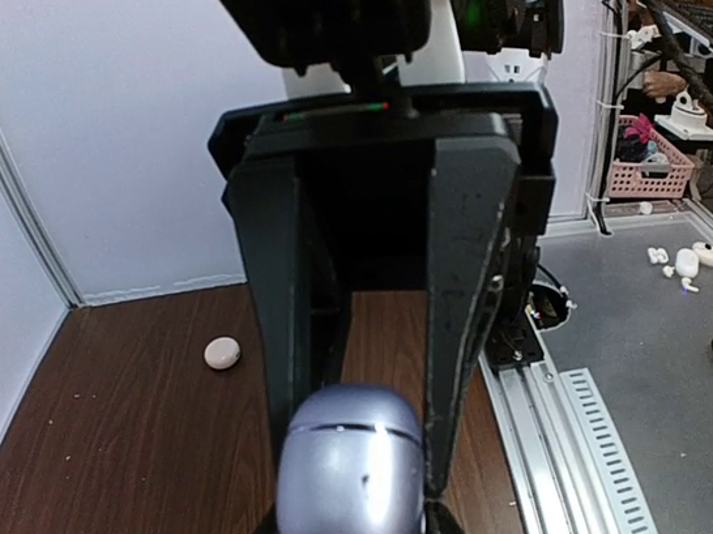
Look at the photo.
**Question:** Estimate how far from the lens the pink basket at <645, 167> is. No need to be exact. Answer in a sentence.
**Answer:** The pink basket at <645, 167> lies at roughly 72 cm from the camera.

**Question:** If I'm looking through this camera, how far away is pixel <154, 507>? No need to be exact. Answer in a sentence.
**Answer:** The range from the camera to pixel <154, 507> is 40 cm.

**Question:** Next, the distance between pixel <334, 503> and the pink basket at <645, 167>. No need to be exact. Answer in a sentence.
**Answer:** In the real scene, pixel <334, 503> and the pink basket at <645, 167> are separated by 90 cm, point to point.

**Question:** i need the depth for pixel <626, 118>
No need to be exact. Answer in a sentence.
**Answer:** The camera is separated from pixel <626, 118> by 86 cm.

